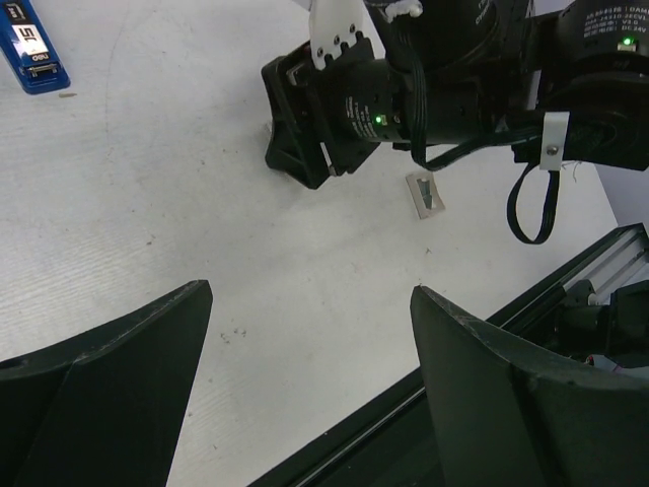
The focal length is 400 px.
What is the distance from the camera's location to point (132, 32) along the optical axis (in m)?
0.341

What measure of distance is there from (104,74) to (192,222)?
140 millimetres

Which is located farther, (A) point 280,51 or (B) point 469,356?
(A) point 280,51

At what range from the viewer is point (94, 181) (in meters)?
0.309

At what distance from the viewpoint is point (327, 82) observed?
27.1 centimetres

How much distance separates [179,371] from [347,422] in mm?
293

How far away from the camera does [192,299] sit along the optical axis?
131mm

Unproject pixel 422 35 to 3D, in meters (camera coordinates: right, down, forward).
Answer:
(0.049, -0.104, 0.193)

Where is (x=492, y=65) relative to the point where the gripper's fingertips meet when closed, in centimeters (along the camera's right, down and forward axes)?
(9.2, -11.0, 5.3)

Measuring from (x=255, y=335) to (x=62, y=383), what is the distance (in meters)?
0.285

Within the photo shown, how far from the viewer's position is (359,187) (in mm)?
426

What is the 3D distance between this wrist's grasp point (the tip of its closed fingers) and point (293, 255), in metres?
0.229

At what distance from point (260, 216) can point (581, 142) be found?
25.5 centimetres

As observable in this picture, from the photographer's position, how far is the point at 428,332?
12.4 cm

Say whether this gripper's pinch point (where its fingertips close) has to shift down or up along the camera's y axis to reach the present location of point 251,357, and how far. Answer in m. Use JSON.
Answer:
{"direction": "down", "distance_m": 0.077}

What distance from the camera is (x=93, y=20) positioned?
12.93 inches

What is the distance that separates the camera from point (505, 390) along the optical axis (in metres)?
0.072

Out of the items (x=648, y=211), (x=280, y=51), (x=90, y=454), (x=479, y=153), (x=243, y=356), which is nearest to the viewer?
(x=90, y=454)

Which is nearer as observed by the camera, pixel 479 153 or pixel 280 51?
pixel 280 51

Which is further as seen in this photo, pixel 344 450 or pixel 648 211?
pixel 648 211

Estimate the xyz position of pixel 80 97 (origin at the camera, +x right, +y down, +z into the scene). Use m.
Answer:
(-0.193, -0.120, 0.314)

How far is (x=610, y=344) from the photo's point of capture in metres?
0.453

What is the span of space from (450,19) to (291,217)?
0.755 ft

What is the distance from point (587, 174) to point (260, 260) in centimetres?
58.3

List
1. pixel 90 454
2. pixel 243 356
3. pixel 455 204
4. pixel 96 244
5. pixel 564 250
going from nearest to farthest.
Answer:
1. pixel 90 454
2. pixel 96 244
3. pixel 243 356
4. pixel 455 204
5. pixel 564 250

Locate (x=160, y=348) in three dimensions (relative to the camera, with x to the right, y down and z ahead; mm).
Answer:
(-43, 27, 107)

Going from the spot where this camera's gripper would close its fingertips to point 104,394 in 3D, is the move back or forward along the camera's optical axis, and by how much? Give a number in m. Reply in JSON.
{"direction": "back", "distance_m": 0.070}
